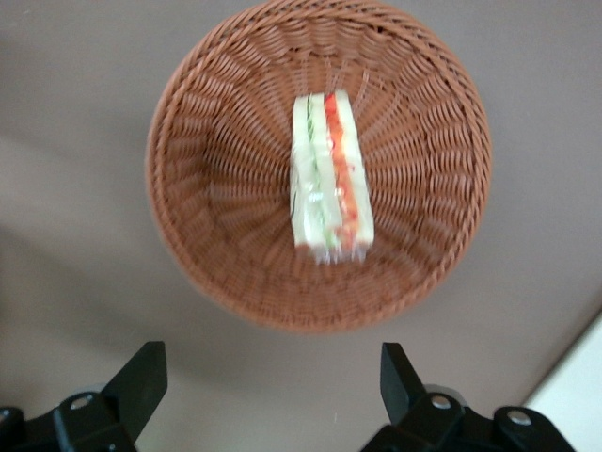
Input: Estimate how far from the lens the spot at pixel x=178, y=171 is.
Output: roughly 329 mm
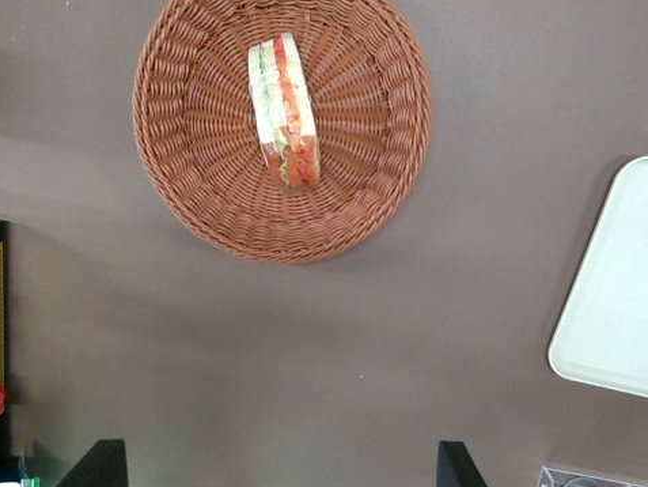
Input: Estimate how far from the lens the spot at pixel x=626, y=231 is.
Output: roughly 579 mm
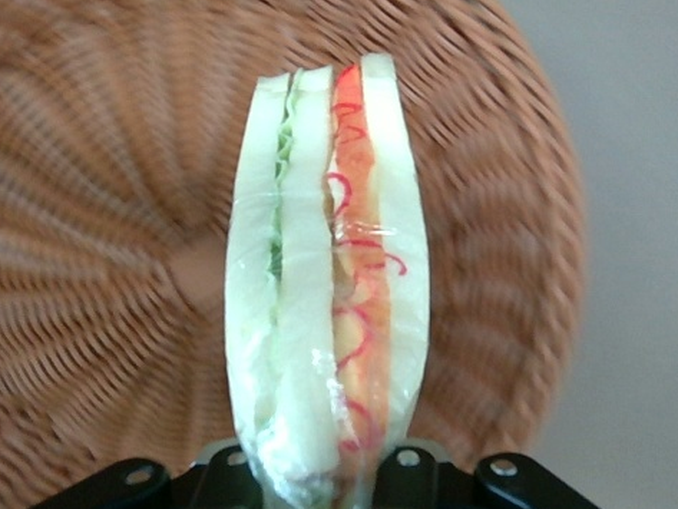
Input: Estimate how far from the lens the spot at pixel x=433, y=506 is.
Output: roughly 99 mm
